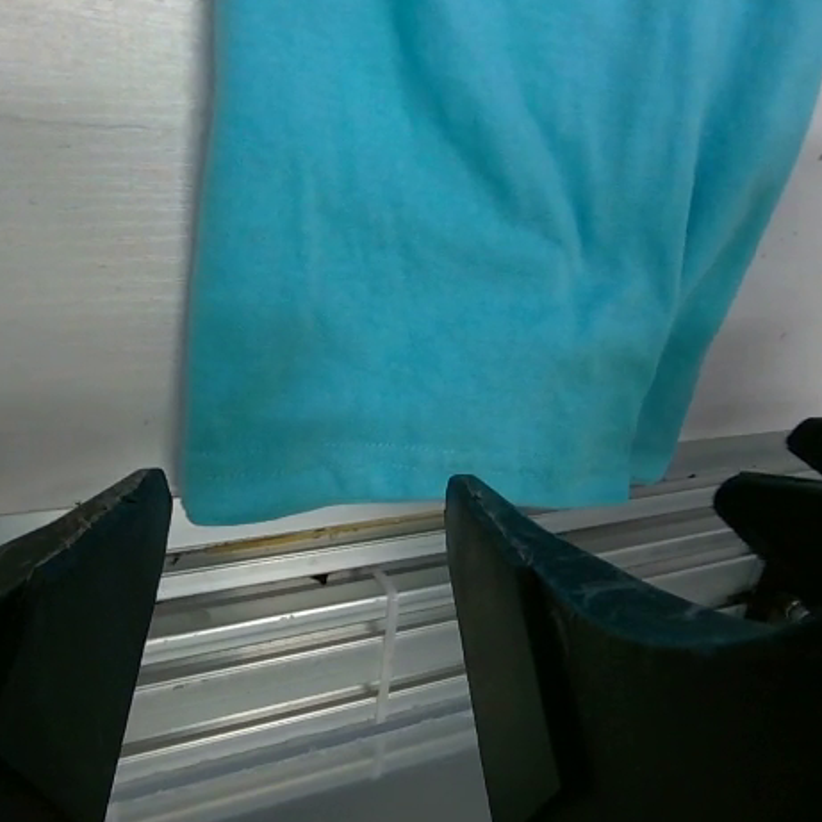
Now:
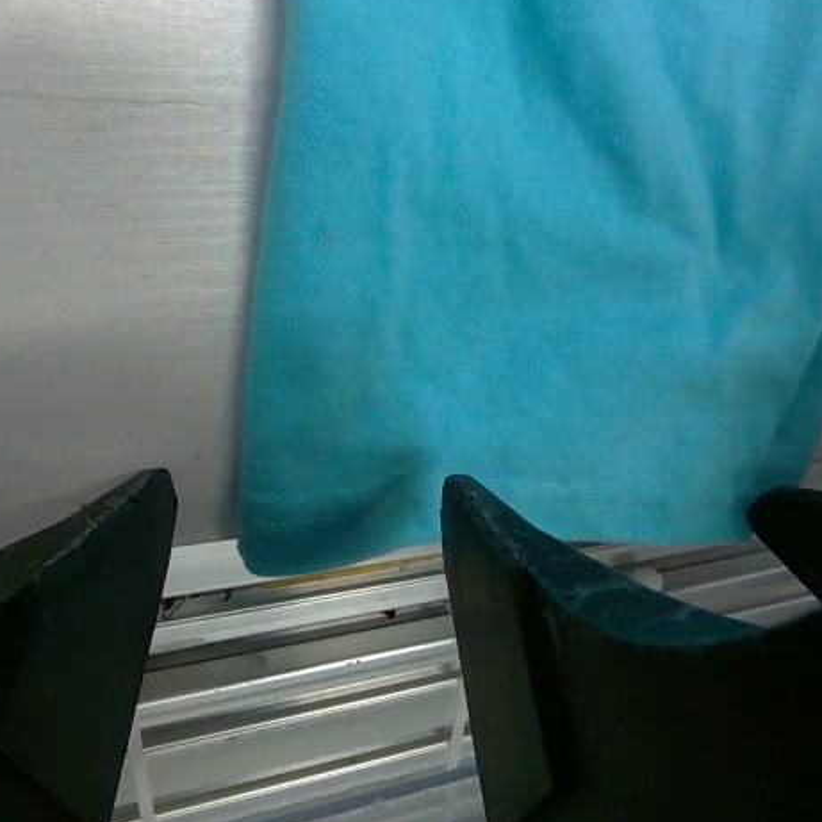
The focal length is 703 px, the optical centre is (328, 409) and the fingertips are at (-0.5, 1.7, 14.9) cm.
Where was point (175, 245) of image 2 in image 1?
[128, 241]
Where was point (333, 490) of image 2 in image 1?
[263, 455]
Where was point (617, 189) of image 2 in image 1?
[493, 203]
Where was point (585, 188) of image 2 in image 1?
[466, 201]
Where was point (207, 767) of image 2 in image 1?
[157, 714]
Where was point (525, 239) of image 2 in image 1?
[417, 242]
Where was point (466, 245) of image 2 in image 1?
[368, 245]
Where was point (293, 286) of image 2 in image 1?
[224, 276]
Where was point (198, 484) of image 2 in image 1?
[147, 448]
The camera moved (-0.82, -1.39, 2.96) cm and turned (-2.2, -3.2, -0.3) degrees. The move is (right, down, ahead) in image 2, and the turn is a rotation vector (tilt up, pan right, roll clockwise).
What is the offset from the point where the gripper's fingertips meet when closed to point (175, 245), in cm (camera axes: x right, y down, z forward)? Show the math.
Same point in image 1: (128, 241)
Lens distortion: small
Corrected for the turn = (128, 241) rotated by (2.2, 3.2, 0.3) degrees = (169, 214)
Disparity in y = 214 - 245 = -31 px
Pixels from centre = 214 - 409 = -195 px
Depth = (focal length * move down - pixels from centre * move ahead) / disparity = (703 * (-1.39) - (-195) * 2.96) / (-31) = (-977.17 - (-577.2)) / (-31) = -399.97 / (-31) = 12.9 cm
Right of the camera = (x - centre x) * depth / focal length = (175 - 328) * 12.9 / 703 = -2.8 cm
Down from the camera = (y - centre y) * depth / focal length = (245 - 409) * 12.9 / 703 = -3.0 cm
Offset = (right, down, depth) - fingertips = (-2.8, -3.0, 12.9) - (-0.5, 1.7, 14.9) = (-2.3, -4.7, -2.0) cm
Is that point where the fingertips would close? no
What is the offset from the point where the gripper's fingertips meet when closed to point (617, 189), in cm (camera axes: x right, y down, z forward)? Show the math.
Same point in image 1: (493, 203)
Lens distortion: small
Corrected for the turn = (493, 203) rotated by (2.2, 3.2, 0.3) degrees = (539, 171)
Disparity in x = 539 - 617 = -78 px
Pixels from centre = 539 - 328 = 211 px
Depth = (focal length * move right - pixels from centre * move ahead) / disparity = (703 * (-0.82) - 211 * 2.96) / (-78) = (-576.46 - 624.56) / (-78) = -1201.02 / (-78) = 15.4 cm
Right of the camera = (x - centre x) * depth / focal length = (617 - 328) * 15.4 / 703 = 6.3 cm
Down from the camera = (y - centre y) * depth / focal length = (189 - 409) * 15.4 / 703 = -4.8 cm
Offset = (right, down, depth) - fingertips = (6.3, -4.8, 15.4) - (-0.5, 1.7, 14.9) = (6.8, -6.5, 0.5) cm
Is that point where the fingertips would close? no
